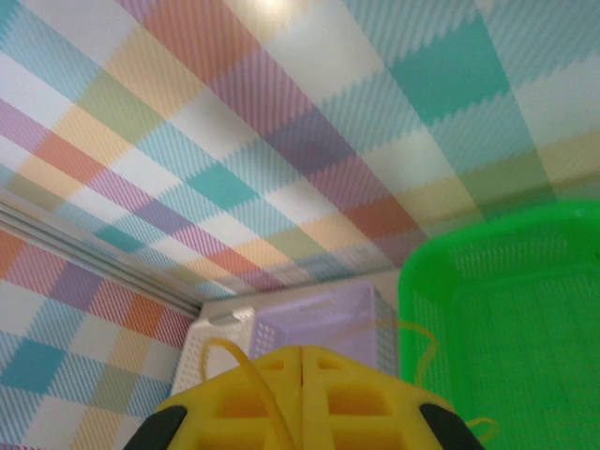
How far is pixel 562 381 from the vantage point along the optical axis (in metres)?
0.410

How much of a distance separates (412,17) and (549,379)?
1.366 feet

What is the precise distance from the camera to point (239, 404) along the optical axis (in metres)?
0.073

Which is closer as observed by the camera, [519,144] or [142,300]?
[519,144]

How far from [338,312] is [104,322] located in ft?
1.846

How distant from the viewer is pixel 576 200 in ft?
1.352

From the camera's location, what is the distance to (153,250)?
802mm

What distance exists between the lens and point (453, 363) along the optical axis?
48.8 cm

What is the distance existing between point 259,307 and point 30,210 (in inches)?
20.40

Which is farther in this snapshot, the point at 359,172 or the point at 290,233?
the point at 290,233

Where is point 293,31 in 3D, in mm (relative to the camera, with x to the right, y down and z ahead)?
(-2, -183, 344)

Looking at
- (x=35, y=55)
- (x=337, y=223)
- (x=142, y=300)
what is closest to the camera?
(x=35, y=55)

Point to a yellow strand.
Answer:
[270, 403]

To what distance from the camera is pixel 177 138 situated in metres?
0.492

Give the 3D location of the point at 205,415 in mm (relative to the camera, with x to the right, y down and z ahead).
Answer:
(-15, 32, 62)

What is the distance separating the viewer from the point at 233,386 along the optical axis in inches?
2.82

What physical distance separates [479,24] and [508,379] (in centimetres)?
39.5

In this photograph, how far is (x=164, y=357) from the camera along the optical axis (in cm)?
93.8
